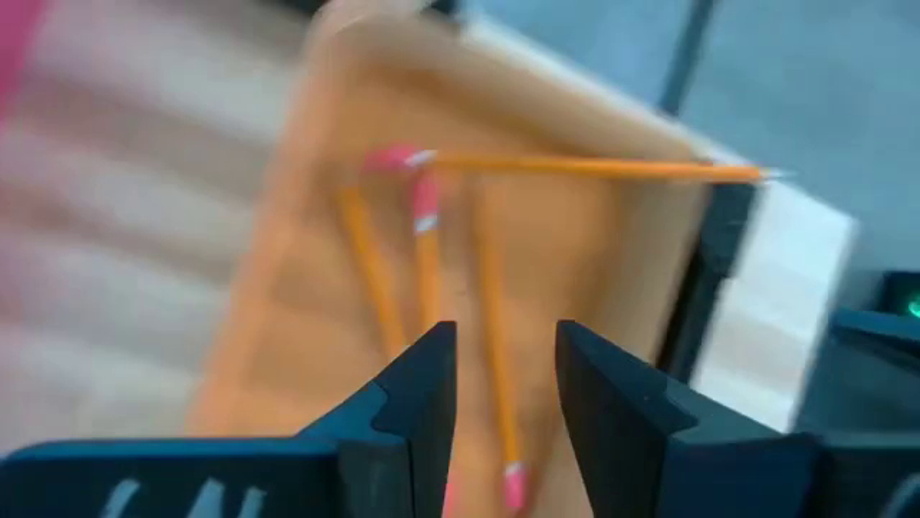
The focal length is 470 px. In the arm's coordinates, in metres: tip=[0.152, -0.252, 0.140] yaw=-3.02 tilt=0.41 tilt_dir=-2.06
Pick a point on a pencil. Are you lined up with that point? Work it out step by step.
Pencil: at (486, 252)
Where the gripper would land: (423, 287)
Gap right in the image ≈ 0.037 m
Gap up in the image ≈ 0.019 m
Image right, in the arm's axes = (cos(yaw), sin(yaw)) = (cos(-3.02), sin(-3.02)) = (-0.993, -0.121)
Image up, in the arm's axes = (-sin(yaw), cos(yaw)) = (0.121, -0.993)
Move = gap right × image right + gap up × image up = 0.037 × (-0.993, -0.121) + 0.019 × (0.121, -0.993) = (-0.034, -0.023) m
Goal = tip + move = (0.152, -0.252) + (-0.034, -0.023) = (0.118, -0.275) m
Distance to move = √((-0.034)² + (-0.023)²) = 0.041 m
Lined up (within 0.02 m)? 0.041 ≥ 0.02, so no
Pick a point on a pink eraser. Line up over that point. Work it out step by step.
Pink eraser: at (515, 479)
Where the gripper would land: (423, 287)
Gap right in the image ≈ 0.056 m
Gap up in the image ≈ -0.118 m
Image right, in the arm's axes = (cos(yaw), sin(yaw)) = (cos(-3.02), sin(-3.02)) = (-0.993, -0.121)
Image up, in the arm's axes = (-sin(yaw), cos(yaw)) = (0.121, -0.993)
Move = gap right × image right + gap up × image up = 0.056 × (-0.993, -0.121) + (-0.118) × (0.121, -0.993) = (-0.070, 0.110) m
Goal = tip + move = (0.152, -0.252) + (-0.070, 0.110) = (0.082, -0.142) m
Distance to move = √((-0.070)² + 0.110²) = 0.130 m
Already lined up (within 0.02 m)? 0.130 ≥ 0.02, so no
